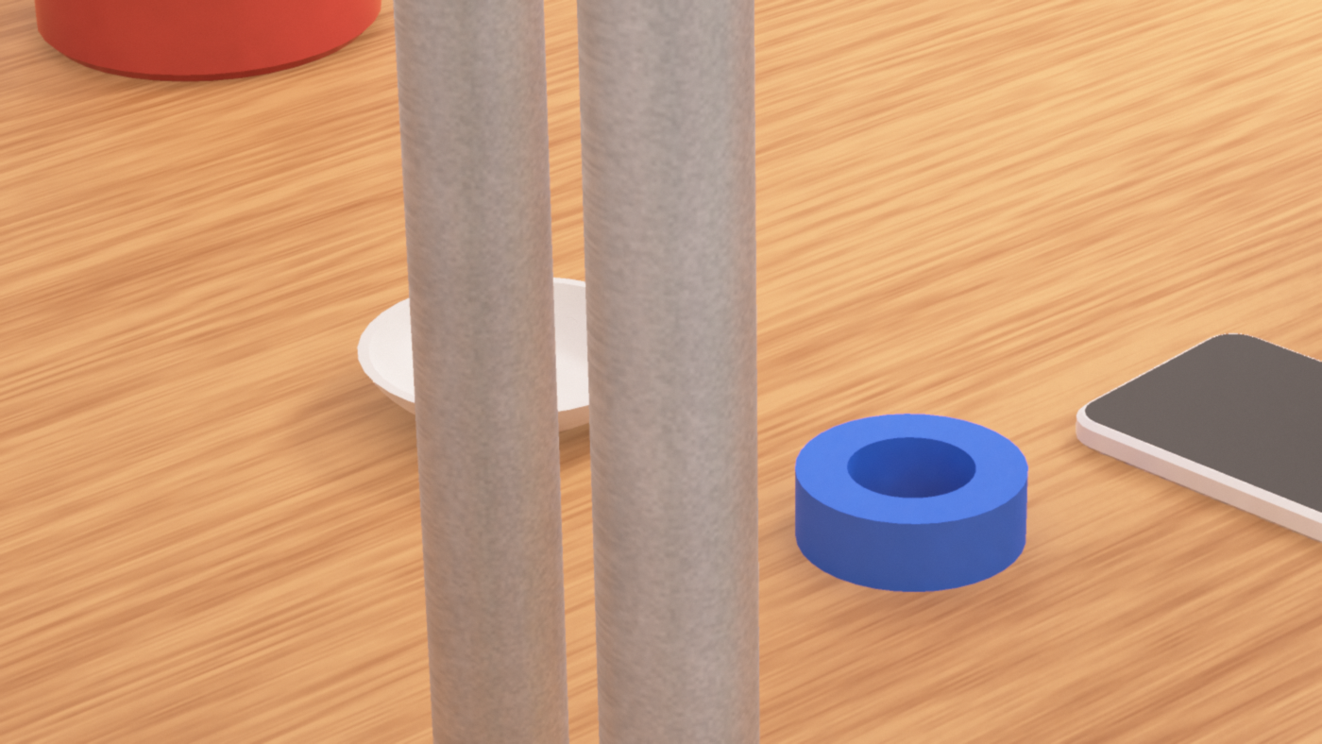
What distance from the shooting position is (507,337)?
68.2cm

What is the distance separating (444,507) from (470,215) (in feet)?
0.203

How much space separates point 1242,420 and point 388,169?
0.992 feet

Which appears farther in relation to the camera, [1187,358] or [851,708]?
[1187,358]

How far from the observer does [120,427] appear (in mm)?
991

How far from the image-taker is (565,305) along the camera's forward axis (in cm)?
102.4

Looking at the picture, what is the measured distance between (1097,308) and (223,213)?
0.867 ft

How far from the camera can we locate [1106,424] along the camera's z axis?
0.964 m

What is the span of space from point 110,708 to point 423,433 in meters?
0.198

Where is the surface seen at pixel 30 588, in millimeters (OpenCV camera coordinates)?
(-155, 53, 915)

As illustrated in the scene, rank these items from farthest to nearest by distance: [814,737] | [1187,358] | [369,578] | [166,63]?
[166,63] → [1187,358] → [369,578] → [814,737]

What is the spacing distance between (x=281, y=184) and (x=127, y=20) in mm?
103

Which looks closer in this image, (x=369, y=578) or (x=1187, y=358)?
(x=369, y=578)

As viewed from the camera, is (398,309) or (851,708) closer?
(851,708)

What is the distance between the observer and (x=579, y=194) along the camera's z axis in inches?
44.14

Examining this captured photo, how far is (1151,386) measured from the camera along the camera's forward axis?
98.3 cm

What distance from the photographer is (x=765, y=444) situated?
0.975 metres

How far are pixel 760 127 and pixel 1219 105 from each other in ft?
0.478

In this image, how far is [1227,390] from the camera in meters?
0.980

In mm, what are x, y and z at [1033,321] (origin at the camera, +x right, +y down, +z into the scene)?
(104, -14, 1038)

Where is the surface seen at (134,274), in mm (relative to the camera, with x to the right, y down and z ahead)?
(-152, -28, 1076)

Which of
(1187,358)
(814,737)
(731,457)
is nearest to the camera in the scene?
(731,457)

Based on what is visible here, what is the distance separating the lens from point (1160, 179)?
1123mm
